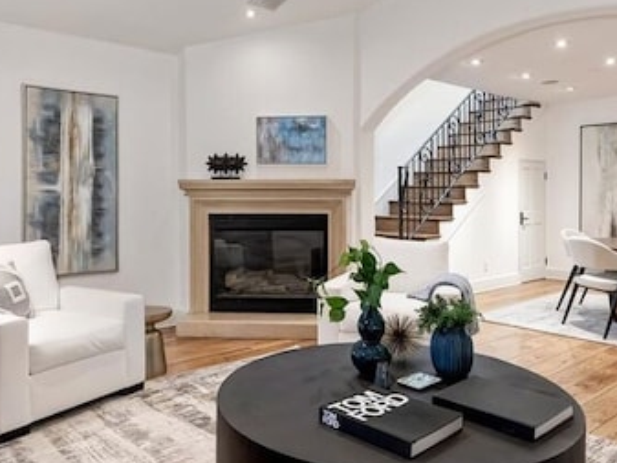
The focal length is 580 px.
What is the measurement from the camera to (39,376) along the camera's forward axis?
10.2ft

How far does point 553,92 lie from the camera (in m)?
7.93

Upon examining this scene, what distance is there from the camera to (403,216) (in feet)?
25.4

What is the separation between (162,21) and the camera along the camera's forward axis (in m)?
4.90

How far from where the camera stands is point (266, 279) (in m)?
5.62

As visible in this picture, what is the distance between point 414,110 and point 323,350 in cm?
665

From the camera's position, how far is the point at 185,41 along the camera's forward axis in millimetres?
5382

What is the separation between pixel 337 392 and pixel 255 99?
3722mm

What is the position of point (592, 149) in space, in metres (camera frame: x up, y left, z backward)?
(1.18, -4.03, -8.37)

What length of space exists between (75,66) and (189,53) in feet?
3.52

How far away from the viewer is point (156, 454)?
9.32 ft

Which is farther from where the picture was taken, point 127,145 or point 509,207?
point 509,207

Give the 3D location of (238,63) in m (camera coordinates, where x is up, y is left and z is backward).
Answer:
(1.61, 0.67, -5.48)

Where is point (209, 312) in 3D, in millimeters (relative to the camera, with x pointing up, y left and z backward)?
(-754, 940, -5538)

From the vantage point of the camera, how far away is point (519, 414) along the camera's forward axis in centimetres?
197

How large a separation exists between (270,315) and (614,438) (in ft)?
10.0

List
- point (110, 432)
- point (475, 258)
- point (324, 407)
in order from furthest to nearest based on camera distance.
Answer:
1. point (475, 258)
2. point (110, 432)
3. point (324, 407)

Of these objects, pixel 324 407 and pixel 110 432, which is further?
pixel 110 432

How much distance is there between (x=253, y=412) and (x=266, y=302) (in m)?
3.41

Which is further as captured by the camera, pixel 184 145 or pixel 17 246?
pixel 184 145

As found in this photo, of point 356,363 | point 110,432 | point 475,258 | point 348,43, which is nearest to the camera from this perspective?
point 356,363

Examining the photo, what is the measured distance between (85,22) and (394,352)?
3.81m

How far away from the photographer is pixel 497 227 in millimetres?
8118
